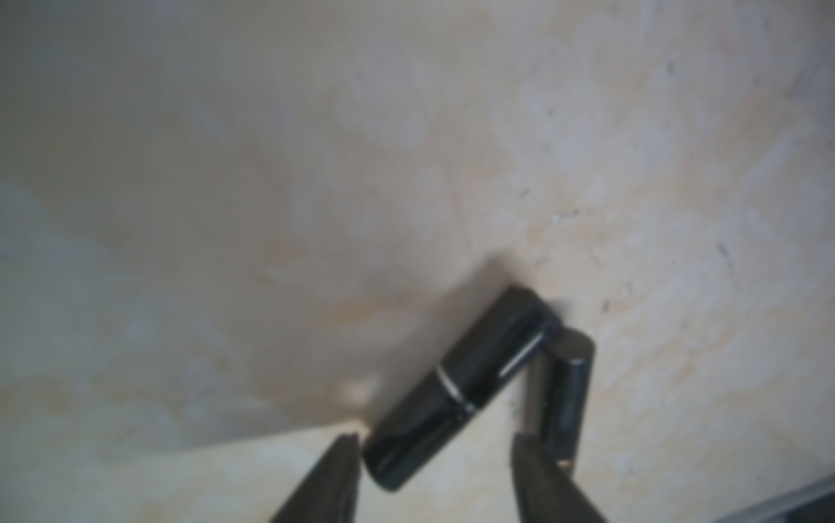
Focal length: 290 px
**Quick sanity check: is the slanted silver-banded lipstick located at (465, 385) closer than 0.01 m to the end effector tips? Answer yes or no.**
No.

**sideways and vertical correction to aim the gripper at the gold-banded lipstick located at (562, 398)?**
0.048 m right, 0.004 m up.

